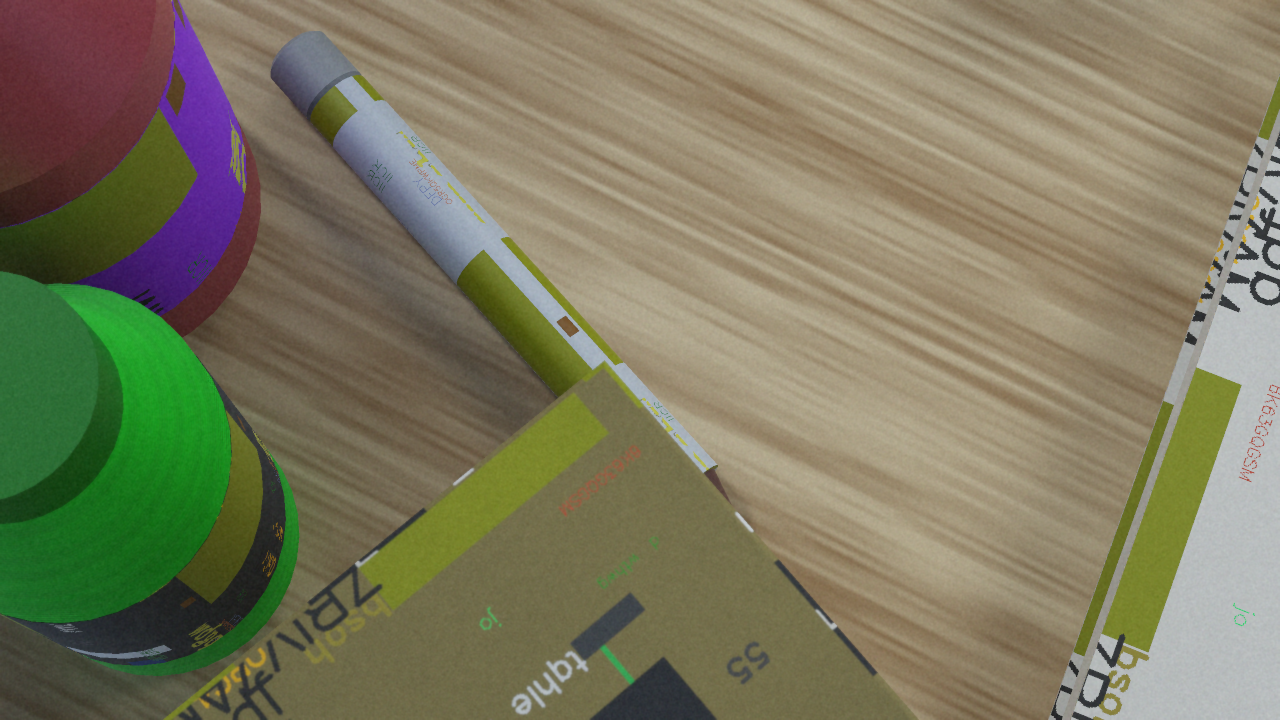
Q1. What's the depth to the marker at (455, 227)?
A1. 14.3 inches

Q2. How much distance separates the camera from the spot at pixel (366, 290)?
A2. 14.7 inches

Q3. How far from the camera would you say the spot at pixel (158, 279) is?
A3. 13.5 inches

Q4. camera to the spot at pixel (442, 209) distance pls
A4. 14.4 inches

